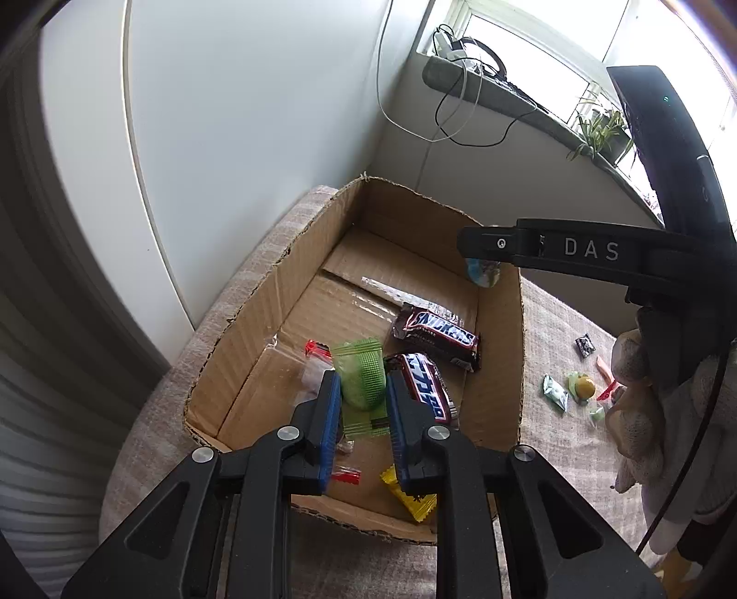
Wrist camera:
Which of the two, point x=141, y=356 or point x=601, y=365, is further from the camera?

point x=601, y=365

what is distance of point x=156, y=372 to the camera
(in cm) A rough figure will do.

16

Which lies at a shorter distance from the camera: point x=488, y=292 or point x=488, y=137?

point x=488, y=292

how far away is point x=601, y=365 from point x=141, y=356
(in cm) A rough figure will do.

50

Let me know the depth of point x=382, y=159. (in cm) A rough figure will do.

64

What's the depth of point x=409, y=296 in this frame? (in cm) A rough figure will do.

25

